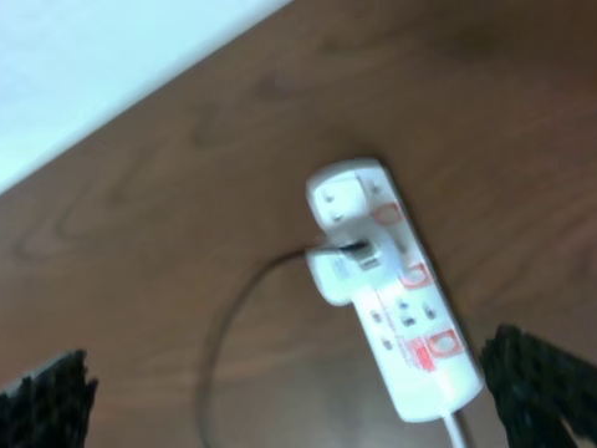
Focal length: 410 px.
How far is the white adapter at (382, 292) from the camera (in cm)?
32.4
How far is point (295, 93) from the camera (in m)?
0.409
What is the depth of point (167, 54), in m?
0.449
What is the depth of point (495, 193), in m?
0.324
